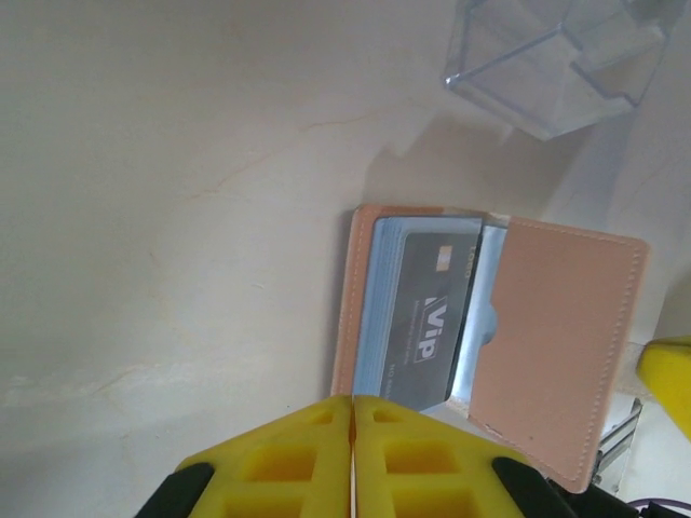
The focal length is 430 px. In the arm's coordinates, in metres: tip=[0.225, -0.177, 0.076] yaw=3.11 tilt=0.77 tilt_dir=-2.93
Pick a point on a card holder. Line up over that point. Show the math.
Card holder: at (540, 335)
Going straight down, the gripper lands at: (224, 330)
Error right in the image ≈ 0.114 m
Error up in the image ≈ -0.021 m
Image right, in the arm's axes = (cos(yaw), sin(yaw)) = (cos(3.11), sin(3.11)) = (-1.000, 0.032)
Image up, in the arm's axes = (-sin(yaw), cos(yaw)) = (-0.032, -1.000)
Move = error right × image right + error up × image up = 0.114 × (-1.000, 0.032) + (-0.021) × (-0.032, -1.000) = (-0.113, 0.025) m
Goal = tip + move = (0.225, -0.177) + (-0.113, 0.025) = (0.112, -0.152) m
Distance to move = √((-0.113)² + 0.025²) = 0.116 m
Lined up before the move (within 0.02 m)? 0.116 ≥ 0.02, so no
